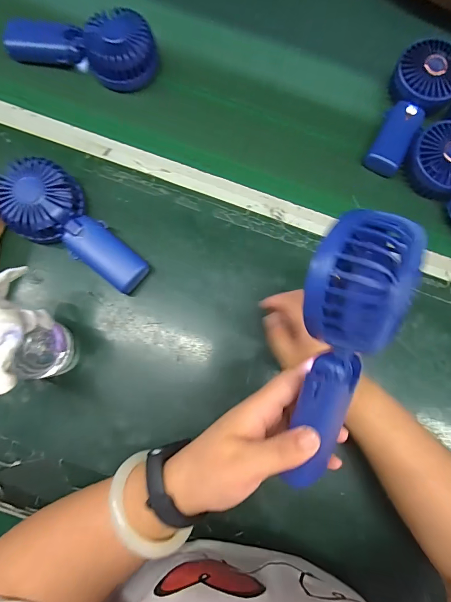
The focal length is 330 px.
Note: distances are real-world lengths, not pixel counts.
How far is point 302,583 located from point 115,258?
0.35m

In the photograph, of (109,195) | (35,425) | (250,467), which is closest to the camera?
(250,467)

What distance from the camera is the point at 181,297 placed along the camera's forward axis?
1.271ft

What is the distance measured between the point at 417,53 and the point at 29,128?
0.49 m

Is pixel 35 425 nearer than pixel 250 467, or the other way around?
pixel 250 467

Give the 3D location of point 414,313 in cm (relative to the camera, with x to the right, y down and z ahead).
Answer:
(23.0, 1.6, 39.3)

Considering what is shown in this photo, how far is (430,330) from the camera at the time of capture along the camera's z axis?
1.273ft

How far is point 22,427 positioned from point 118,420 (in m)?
0.10

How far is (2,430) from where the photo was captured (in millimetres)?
351

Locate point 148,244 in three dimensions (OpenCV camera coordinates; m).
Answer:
(-0.093, -0.067, 0.400)

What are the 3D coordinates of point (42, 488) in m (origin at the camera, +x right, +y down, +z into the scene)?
(-0.195, 0.201, 0.344)

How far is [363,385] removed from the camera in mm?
323

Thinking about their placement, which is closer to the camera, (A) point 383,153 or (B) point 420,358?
(B) point 420,358

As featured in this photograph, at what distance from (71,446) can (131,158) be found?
13.74 inches

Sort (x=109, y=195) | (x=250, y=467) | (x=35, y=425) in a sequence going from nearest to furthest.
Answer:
(x=250, y=467)
(x=35, y=425)
(x=109, y=195)

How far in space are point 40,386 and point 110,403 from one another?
7.8 cm

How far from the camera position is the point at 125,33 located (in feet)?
1.35

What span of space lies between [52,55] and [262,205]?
321 mm

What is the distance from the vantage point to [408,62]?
42.5 cm

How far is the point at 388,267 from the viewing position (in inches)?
6.79

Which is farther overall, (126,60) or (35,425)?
(126,60)

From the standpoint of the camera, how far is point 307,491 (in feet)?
1.14

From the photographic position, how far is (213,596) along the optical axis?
0.21m
